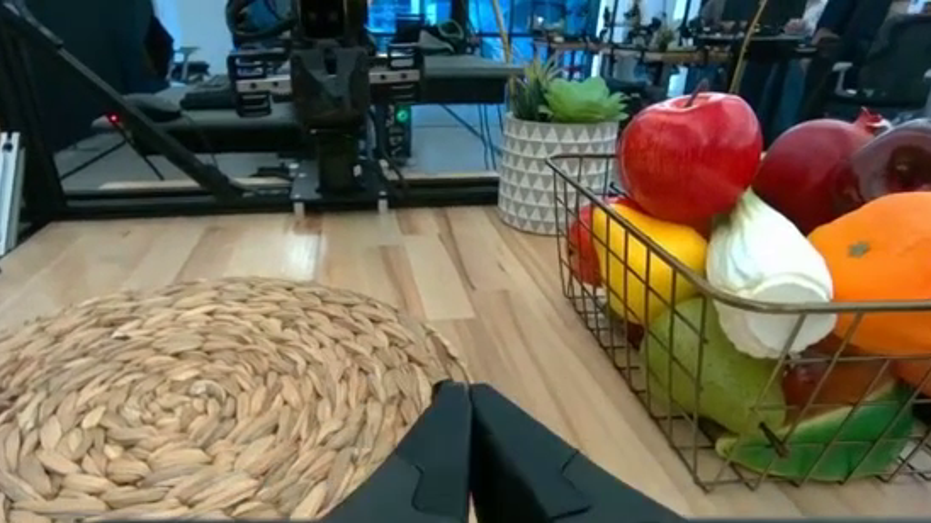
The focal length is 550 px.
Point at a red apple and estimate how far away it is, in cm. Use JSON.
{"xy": [690, 138], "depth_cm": 32.5}
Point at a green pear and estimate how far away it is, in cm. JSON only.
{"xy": [736, 374], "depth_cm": 28.7}
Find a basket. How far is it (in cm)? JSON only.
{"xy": [829, 421], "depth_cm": 28.1}
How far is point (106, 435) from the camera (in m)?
0.317
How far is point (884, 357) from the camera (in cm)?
24.1
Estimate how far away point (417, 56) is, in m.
0.530
